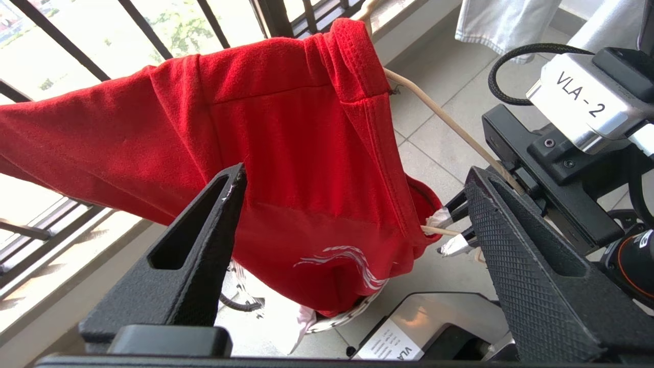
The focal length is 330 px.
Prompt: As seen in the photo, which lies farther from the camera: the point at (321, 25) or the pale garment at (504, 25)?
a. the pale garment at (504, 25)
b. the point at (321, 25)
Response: b. the point at (321, 25)

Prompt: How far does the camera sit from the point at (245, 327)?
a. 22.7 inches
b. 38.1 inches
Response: b. 38.1 inches

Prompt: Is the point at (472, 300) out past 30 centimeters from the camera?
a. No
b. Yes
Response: b. Yes

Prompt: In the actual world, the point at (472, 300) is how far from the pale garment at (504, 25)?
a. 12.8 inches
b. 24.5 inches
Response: b. 24.5 inches

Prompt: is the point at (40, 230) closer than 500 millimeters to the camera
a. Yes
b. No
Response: b. No

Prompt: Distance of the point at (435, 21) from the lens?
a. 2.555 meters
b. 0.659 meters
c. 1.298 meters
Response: c. 1.298 meters

